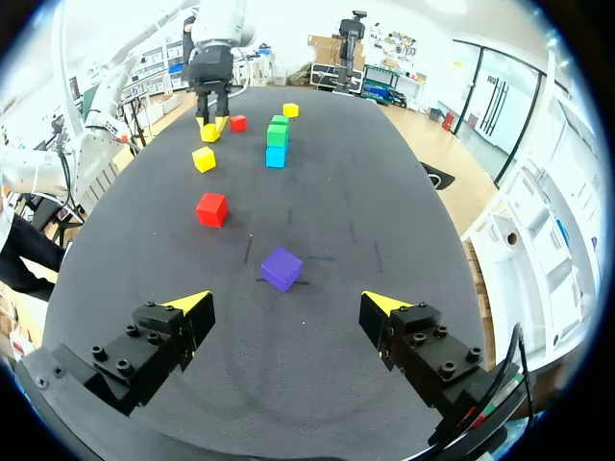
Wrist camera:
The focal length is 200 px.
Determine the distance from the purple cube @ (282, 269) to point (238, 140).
31.9 cm
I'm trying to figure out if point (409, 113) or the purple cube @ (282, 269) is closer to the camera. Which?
the purple cube @ (282, 269)
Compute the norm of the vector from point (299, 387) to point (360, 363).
6.3 cm
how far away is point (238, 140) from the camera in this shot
39.3 cm
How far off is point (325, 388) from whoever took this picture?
14.0 cm
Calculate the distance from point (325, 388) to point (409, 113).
432.0 cm
